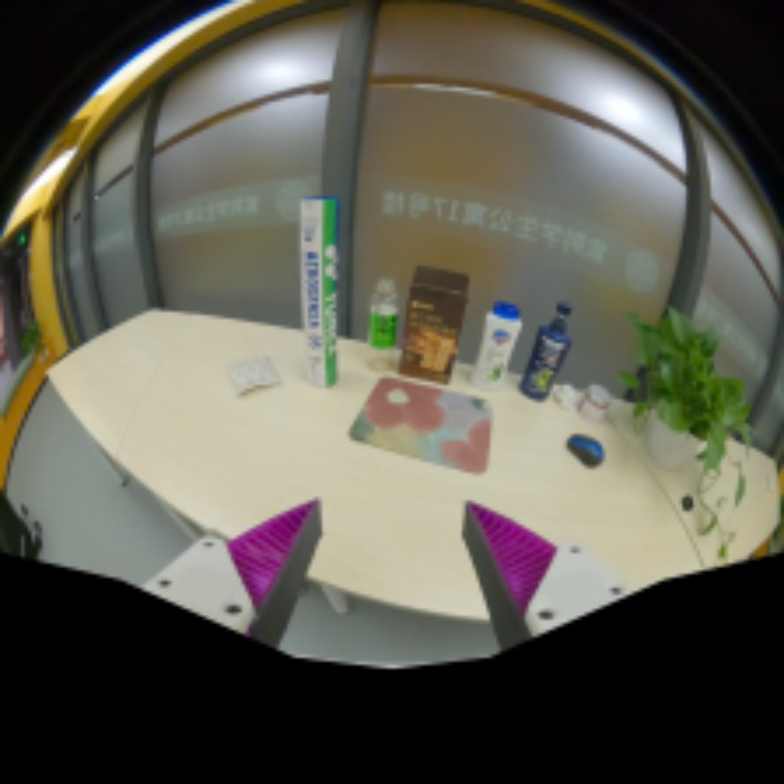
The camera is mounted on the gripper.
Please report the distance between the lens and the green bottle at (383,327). Its depth is about 64.0 cm.
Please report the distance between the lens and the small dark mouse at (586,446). Its depth is about 51.7 cm.
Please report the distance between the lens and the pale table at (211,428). Its depth is about 52.2 cm.
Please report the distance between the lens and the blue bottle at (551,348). Its depth is about 58.8 cm.
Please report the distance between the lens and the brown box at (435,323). Its depth is about 60.7 cm.
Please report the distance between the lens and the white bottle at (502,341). Its depth is about 60.7 cm.
